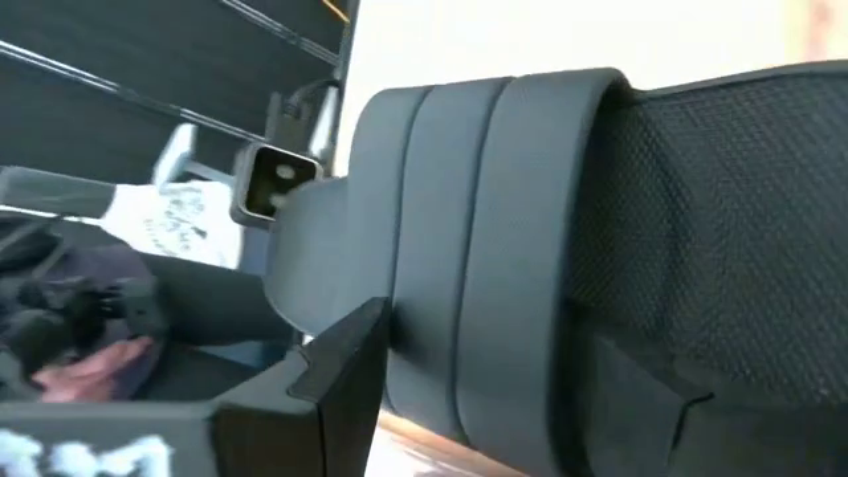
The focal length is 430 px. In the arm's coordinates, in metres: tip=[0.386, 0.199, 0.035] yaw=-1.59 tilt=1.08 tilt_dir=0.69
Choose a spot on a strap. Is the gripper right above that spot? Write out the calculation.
Strap: pixel (531, 252)
Where the gripper would land: (467, 313)
Offset right in the picture ≈ 0.029 m
Offset up in the picture ≈ 0.006 m
Picture right, in the arm's axes = (cos(yaw), sin(yaw)) = (cos(-1.59), sin(-1.59)) = (-0.019, -1.000)
Picture up, in the arm's axes = (-sin(yaw), cos(yaw)) = (1.000, -0.019)
Move = offset right * picture right + offset up * picture up = 0.029 * (-0.019, -1.000) + 0.006 * (1.000, -0.019) = (0.005, -0.029) m
Goal = tip + move = (0.386, 0.199) + (0.005, -0.029) = (0.391, 0.170) m
Distance to move = sqrt(0.005^2 + (-0.029)^2) = 0.029 m
Lined up (within 0.02 m)? 0.029 >= 0.02, so no
